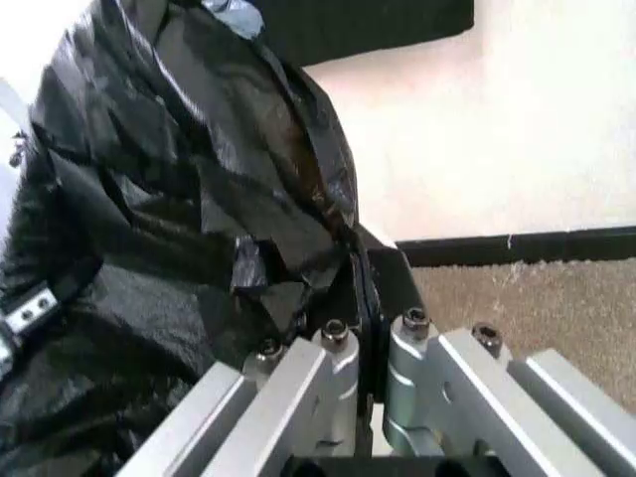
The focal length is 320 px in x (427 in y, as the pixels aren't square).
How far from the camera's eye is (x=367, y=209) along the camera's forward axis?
1.852 feet

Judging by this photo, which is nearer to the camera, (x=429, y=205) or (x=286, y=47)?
(x=286, y=47)

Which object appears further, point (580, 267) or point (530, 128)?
point (580, 267)

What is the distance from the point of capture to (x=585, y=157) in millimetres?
404

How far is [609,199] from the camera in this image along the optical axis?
0.43 meters

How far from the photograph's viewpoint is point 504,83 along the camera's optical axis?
0.37m

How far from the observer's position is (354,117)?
1.485 feet

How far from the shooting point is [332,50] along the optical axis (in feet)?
1.18

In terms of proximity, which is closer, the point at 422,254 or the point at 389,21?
the point at 389,21

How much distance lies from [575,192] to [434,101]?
0.748 feet

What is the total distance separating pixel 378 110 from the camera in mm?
436

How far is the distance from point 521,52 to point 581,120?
0.356 feet

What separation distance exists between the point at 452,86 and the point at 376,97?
0.09 meters

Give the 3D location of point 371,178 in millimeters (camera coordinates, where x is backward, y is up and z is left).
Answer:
(-515, 72, -91)

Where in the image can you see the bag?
[169, 229]

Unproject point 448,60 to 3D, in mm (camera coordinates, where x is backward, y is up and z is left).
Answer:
(-371, 156, -157)

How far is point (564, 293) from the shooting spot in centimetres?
49.8

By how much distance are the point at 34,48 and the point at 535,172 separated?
2.502 ft
